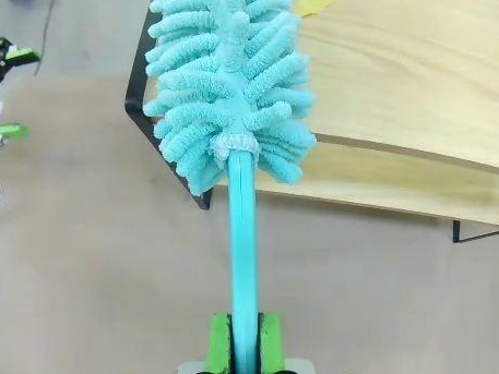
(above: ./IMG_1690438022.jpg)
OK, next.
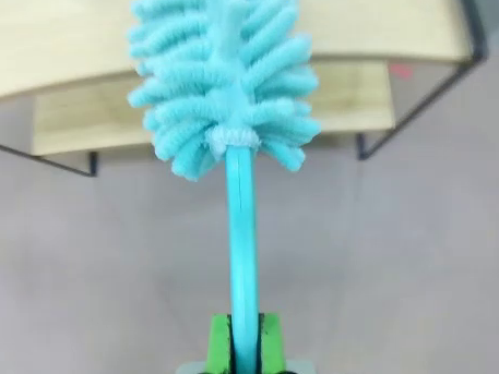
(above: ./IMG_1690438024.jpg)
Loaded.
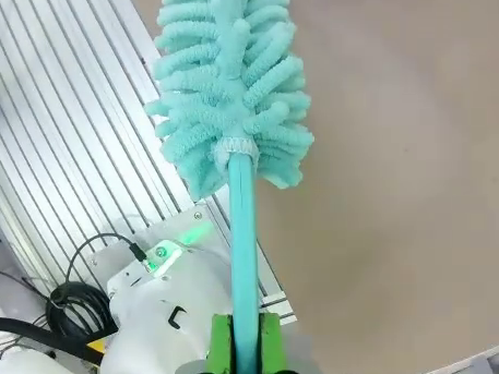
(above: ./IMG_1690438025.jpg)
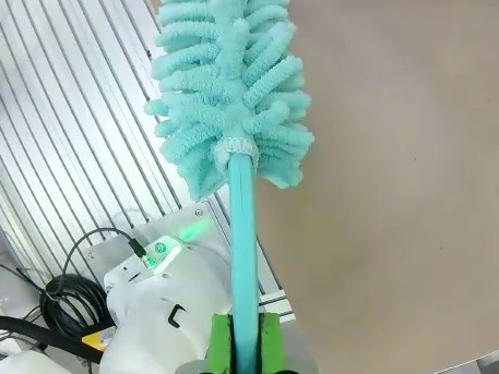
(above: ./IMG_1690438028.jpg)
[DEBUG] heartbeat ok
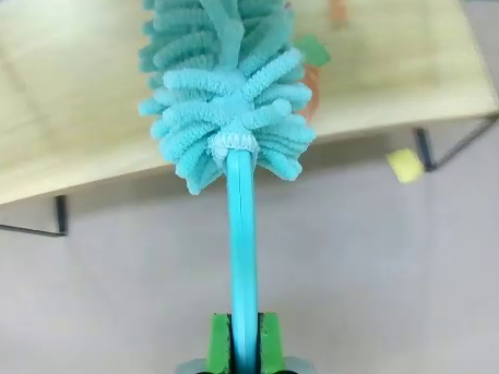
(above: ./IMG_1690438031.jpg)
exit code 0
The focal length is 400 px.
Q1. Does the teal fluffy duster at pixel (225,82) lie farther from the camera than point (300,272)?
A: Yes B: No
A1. B: No

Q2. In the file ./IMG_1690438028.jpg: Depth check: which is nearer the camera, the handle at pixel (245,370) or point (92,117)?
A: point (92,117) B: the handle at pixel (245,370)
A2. B: the handle at pixel (245,370)

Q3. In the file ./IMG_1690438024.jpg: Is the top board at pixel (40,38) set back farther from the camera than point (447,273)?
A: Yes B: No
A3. B: No

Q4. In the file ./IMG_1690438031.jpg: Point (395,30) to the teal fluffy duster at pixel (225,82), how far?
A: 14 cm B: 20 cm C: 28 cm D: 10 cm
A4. A: 14 cm

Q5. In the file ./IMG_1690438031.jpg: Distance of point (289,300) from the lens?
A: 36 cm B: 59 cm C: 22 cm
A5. A: 36 cm

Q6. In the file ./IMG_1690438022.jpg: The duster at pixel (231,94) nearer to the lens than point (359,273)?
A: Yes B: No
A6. A: Yes

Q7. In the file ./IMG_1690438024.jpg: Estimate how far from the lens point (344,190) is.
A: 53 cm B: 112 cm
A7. A: 53 cm

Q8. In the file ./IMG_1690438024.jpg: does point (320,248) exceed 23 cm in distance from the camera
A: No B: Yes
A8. B: Yes

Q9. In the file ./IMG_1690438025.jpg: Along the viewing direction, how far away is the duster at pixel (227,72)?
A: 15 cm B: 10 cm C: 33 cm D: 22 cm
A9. A: 15 cm

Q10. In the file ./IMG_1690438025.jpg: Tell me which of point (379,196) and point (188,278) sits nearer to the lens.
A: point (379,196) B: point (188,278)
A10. A: point (379,196)

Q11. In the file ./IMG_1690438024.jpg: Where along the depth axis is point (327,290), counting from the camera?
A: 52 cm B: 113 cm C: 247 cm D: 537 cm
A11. A: 52 cm

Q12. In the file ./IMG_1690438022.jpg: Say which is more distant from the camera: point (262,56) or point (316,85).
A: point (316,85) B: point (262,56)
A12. A: point (316,85)

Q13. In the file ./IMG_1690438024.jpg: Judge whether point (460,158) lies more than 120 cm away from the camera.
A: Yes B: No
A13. B: No

